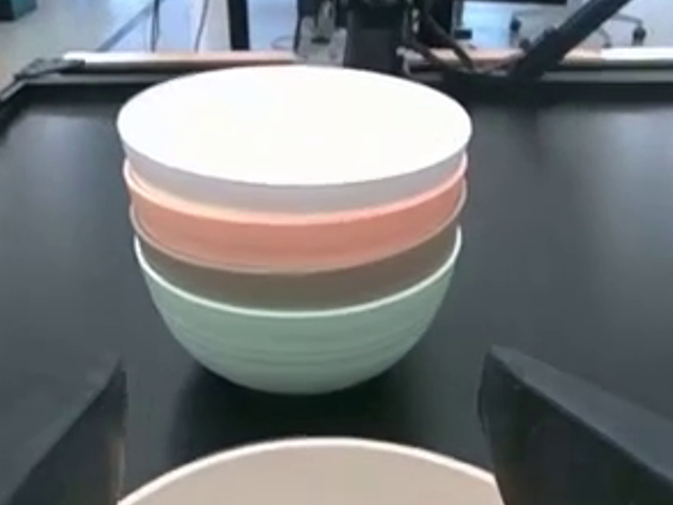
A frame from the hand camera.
What's the camera depth reading for pixel (x=65, y=38)?
[A] 719 cm [B] 453 cm
Answer: B
What's the camera depth reading for pixel (x=651, y=289)?
[A] 45 cm [B] 32 cm
Answer: A
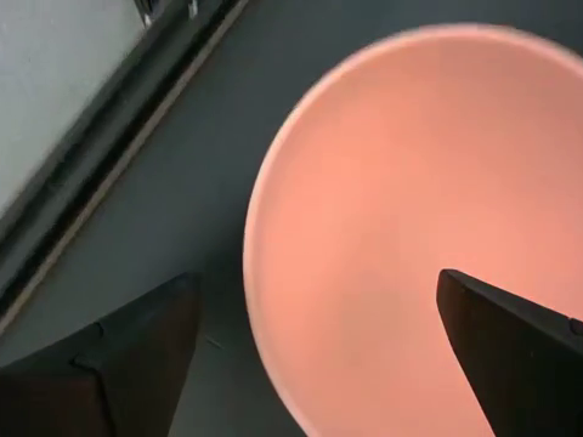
What's the camera depth reading for pixel (x=567, y=20)?
[A] 23 cm [B] 46 cm
Answer: A
What's the camera depth reading for pixel (x=194, y=254)?
[A] 19 cm [B] 5 cm [C] 9 cm [D] 37 cm
Answer: A
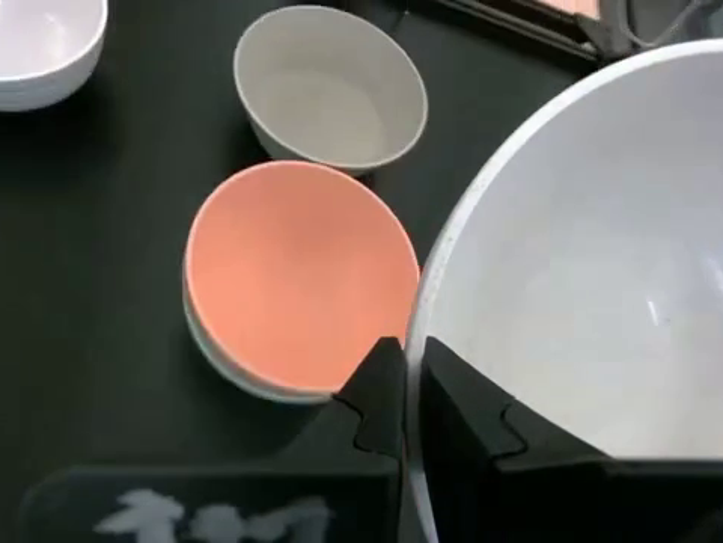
What's the camera depth reading for pixel (x=639, y=44)?
[A] 327 cm [B] 31 cm [C] 68 cm [D] 149 cm
Answer: C
What's the camera depth reading for pixel (x=169, y=326)?
[A] 36 cm [B] 55 cm [C] 15 cm [D] 23 cm
Answer: A
